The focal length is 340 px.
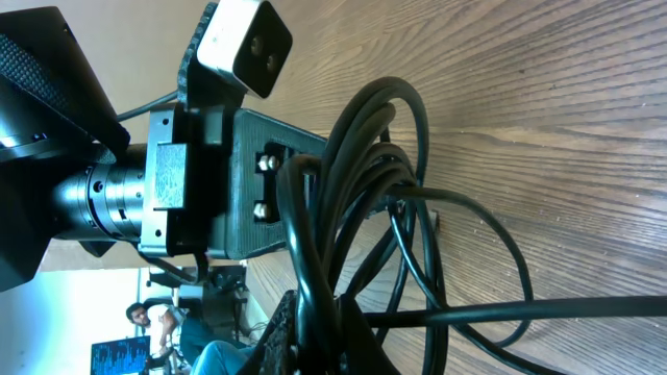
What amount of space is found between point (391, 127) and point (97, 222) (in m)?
0.33

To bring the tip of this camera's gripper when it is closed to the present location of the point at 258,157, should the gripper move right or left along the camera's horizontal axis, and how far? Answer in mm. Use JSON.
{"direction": "left", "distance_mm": 31}

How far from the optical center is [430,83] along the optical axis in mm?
366

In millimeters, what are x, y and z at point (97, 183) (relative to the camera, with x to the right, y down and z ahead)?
(-117, -1, 168)

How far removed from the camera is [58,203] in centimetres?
17.4

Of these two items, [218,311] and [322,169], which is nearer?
[322,169]

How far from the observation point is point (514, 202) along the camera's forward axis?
27.7 cm

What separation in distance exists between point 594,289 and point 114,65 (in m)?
0.91

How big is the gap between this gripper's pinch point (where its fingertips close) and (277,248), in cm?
6.2

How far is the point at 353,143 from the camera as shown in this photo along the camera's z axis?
101mm

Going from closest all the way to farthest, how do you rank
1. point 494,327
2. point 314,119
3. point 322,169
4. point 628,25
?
point 322,169
point 628,25
point 494,327
point 314,119

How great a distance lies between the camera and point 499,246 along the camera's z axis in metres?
0.29

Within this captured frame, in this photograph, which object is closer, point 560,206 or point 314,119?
point 560,206

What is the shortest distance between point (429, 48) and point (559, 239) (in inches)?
9.25

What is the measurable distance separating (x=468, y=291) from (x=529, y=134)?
0.484ft

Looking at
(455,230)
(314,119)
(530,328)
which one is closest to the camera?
(530,328)

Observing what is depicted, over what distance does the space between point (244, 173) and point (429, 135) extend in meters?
0.26

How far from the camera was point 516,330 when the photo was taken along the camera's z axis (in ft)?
0.88

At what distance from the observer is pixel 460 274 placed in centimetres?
31.9

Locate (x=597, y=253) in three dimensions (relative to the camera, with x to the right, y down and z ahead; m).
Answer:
(0.179, 0.046, 0.225)

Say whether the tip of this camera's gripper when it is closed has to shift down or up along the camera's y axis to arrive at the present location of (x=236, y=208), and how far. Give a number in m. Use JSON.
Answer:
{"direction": "up", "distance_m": 0.025}

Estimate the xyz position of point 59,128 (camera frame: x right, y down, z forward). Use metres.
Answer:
(-0.128, -0.027, 0.158)

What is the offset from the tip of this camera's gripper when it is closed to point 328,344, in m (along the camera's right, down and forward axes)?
(0.000, -0.002, -0.024)

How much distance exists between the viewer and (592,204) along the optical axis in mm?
229

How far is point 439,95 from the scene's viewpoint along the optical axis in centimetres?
35.6

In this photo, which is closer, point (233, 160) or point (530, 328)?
point (233, 160)

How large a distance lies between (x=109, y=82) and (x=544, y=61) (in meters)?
0.83
